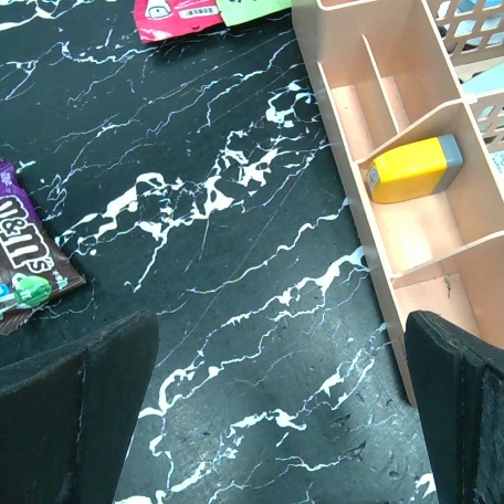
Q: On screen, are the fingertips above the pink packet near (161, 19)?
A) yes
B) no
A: B)
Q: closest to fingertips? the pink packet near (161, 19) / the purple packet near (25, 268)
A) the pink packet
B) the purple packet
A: B)
